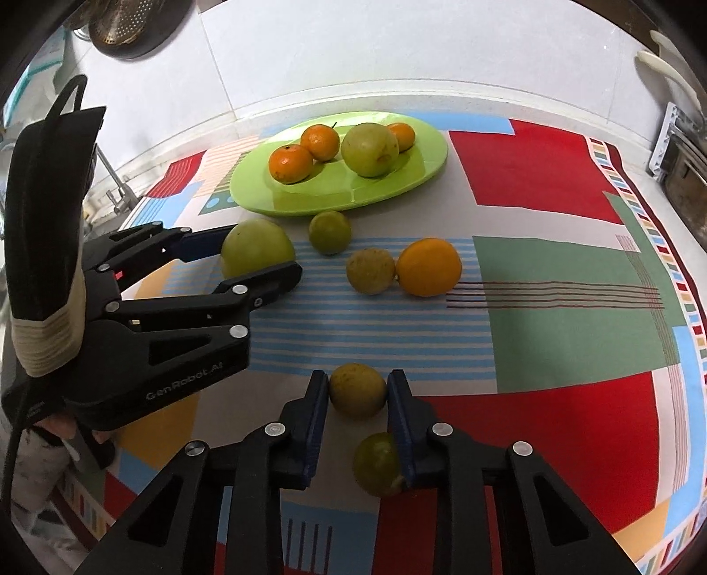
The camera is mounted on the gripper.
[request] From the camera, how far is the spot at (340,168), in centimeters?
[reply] 23.8
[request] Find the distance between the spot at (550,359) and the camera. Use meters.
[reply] 0.122
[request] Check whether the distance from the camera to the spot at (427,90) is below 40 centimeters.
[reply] yes
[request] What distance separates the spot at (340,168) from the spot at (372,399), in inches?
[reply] 8.5
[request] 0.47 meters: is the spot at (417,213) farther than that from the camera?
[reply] no
